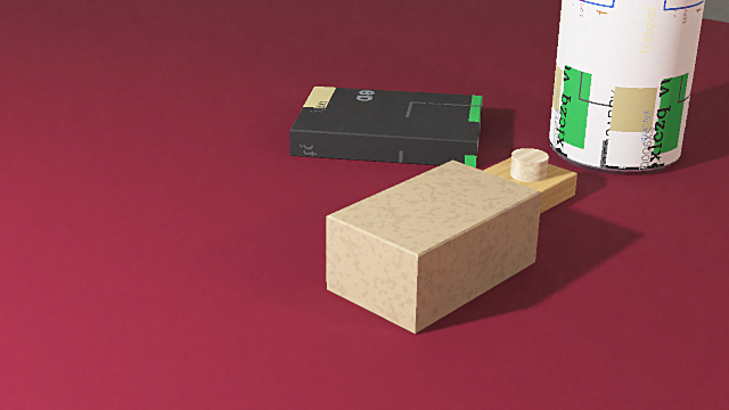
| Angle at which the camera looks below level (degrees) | 26 deg |
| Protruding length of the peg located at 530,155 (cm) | 1 centimeter |
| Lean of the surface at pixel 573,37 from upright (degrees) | 0 deg |
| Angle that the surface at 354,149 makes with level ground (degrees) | 90 deg |
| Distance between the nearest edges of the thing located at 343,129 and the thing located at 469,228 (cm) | 8 centimeters |
